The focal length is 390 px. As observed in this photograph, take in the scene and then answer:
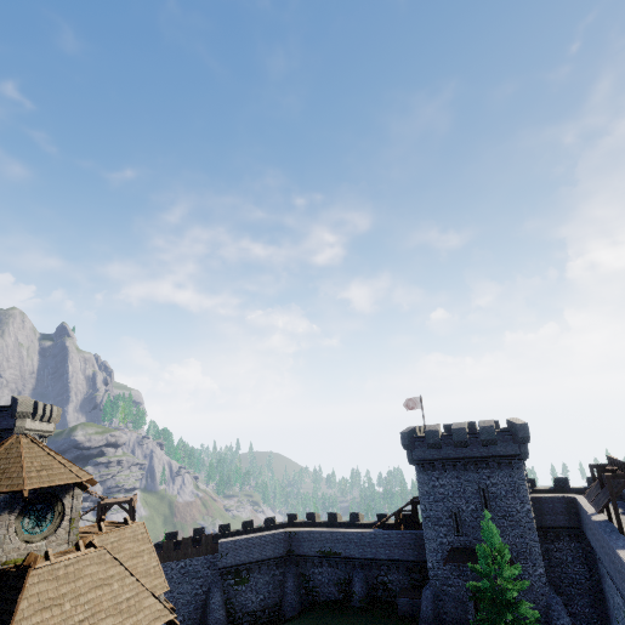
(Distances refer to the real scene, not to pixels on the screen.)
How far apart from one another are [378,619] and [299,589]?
36.6 feet

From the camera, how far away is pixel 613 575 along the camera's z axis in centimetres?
2120

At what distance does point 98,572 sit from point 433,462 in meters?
29.4

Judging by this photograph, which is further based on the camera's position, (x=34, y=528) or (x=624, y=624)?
(x=624, y=624)

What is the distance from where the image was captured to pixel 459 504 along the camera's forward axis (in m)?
35.1

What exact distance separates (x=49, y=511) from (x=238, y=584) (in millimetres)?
33017

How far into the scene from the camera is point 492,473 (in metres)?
34.5

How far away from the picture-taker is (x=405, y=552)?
3901 cm

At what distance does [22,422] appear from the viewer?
128 ft

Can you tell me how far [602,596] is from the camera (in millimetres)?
30457

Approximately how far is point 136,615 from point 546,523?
1347 inches

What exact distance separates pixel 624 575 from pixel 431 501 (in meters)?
19.3

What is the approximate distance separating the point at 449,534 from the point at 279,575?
21216 mm

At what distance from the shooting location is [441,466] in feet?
120

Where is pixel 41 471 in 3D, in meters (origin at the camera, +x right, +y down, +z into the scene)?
(-11.89, 7.17, 17.84)

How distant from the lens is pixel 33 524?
1727 cm

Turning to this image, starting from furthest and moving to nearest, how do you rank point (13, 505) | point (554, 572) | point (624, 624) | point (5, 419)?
point (5, 419), point (554, 572), point (624, 624), point (13, 505)

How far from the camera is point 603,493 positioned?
24.0 metres

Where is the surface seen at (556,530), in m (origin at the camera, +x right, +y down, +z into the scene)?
(22.16, 19.89, 33.11)

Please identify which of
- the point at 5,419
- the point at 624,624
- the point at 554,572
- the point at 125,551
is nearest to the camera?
the point at 125,551

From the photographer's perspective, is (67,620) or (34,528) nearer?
(67,620)

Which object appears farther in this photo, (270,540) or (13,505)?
(270,540)

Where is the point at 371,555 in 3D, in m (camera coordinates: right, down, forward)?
(6.59, 26.23, 40.50)
